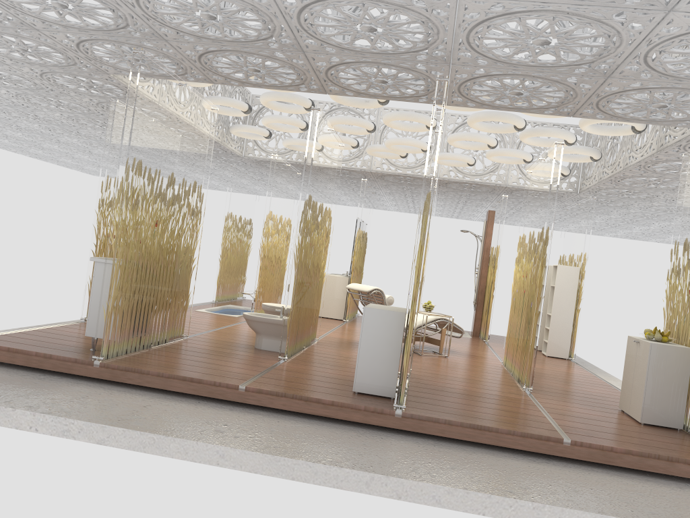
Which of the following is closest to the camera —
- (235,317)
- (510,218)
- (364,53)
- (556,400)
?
(364,53)

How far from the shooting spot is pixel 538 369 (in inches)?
313

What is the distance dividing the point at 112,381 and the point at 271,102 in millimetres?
4412

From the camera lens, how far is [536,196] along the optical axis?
6.90 m

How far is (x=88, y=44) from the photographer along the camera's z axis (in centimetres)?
561

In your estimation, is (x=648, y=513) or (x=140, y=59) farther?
(x=140, y=59)

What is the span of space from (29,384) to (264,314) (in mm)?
2766

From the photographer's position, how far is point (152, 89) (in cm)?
516

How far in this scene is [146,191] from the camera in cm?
529

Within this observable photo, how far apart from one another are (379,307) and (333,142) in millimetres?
2644

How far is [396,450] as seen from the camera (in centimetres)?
415

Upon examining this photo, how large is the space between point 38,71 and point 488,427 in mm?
6215

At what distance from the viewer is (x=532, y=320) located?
6.16 meters

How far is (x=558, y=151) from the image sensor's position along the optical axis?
20.8ft

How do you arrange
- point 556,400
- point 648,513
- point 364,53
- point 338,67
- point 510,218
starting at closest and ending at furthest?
point 648,513 → point 364,53 → point 338,67 → point 556,400 → point 510,218

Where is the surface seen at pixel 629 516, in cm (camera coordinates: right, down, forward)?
(165, 149, 347)

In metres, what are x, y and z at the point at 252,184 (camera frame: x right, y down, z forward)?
(-1.92, -1.54, 12.35)

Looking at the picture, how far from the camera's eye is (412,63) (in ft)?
16.4

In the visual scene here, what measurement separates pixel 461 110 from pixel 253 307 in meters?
4.46

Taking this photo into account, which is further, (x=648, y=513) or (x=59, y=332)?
(x=59, y=332)

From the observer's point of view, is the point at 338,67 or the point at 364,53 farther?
the point at 338,67

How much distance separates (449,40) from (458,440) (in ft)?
9.87

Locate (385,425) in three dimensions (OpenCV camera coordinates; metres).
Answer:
(0.31, 1.27, 4.54)
